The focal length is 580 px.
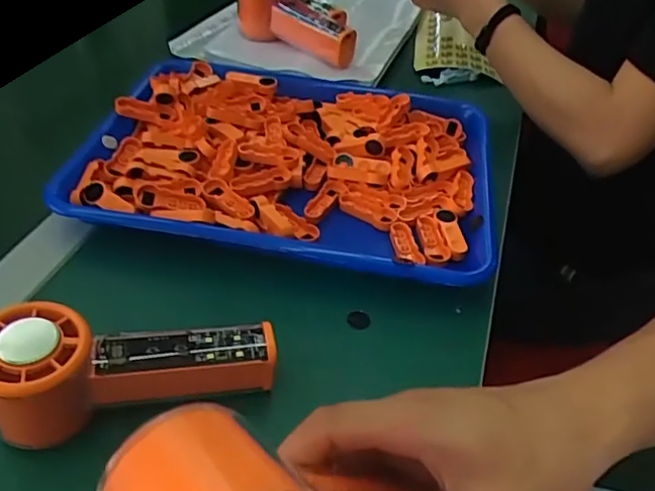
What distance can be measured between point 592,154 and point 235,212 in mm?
330

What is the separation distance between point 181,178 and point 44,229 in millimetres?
103

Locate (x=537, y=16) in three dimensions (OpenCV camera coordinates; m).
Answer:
(0.298, -0.325, 0.830)

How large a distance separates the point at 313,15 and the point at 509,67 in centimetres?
24.1

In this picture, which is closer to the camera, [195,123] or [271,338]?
[271,338]

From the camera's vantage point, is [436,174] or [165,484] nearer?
[165,484]

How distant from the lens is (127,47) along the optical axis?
3.154ft

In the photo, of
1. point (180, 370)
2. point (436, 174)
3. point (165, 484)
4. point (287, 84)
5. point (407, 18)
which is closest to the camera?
point (165, 484)

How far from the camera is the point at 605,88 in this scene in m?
0.53

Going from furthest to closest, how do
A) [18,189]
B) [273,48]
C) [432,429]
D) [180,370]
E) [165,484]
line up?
1. [18,189]
2. [273,48]
3. [180,370]
4. [432,429]
5. [165,484]

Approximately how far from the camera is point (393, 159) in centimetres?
50.2

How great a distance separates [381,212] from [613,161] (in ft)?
0.78

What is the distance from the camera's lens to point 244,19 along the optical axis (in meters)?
0.65

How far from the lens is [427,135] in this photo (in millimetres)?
520

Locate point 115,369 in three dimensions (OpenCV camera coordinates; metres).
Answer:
(-0.110, 0.064, 0.303)

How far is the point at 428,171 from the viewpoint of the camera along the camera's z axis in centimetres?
48.2

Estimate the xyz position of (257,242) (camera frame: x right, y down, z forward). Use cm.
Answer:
(-4.8, -0.2, 40.3)

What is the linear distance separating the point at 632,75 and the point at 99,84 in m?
0.90

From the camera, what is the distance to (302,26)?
607 millimetres

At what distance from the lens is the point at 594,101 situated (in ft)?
1.74

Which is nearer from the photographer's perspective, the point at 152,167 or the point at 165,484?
the point at 165,484

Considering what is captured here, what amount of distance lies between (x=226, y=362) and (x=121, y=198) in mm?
171

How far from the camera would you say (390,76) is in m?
0.67
